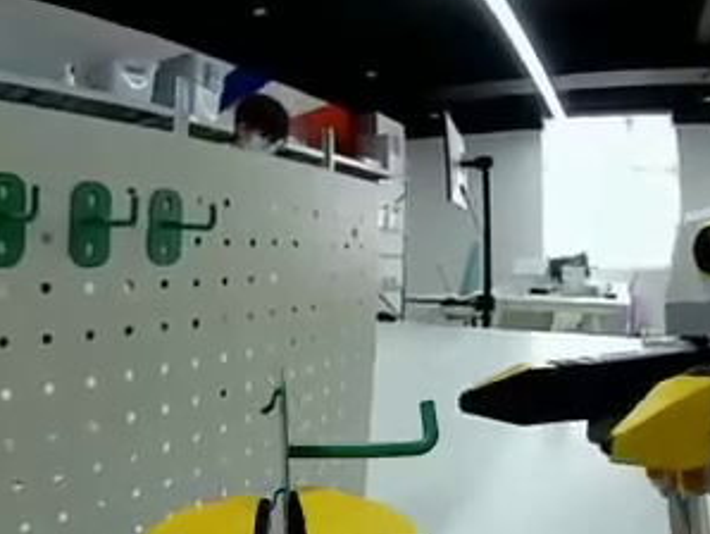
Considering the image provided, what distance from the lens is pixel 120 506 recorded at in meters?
0.252

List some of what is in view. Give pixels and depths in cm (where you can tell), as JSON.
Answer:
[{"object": "desk", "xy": [515, 499], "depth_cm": 57.3}, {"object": "loose hook", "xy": [346, 449]}]

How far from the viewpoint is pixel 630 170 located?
4805mm

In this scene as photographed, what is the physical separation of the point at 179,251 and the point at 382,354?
126.1 cm

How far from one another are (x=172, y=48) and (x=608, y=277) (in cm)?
455.5

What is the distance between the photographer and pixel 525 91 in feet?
15.961

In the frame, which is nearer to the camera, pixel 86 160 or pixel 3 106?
pixel 3 106

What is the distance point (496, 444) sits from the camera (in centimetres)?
76.4

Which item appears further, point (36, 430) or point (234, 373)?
point (234, 373)

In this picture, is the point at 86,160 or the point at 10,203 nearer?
the point at 10,203

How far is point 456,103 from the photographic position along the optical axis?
207.64 inches

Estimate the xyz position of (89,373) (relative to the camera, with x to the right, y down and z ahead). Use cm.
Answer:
(-13.9, 5.8, 23.7)

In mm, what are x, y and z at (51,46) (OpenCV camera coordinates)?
(-1711, -1296, 2328)

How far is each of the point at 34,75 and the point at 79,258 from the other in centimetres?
280.9

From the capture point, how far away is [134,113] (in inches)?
97.32

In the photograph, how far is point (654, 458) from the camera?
0.113 metres

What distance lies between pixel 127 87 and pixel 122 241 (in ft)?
8.212

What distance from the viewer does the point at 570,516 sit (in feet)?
1.697
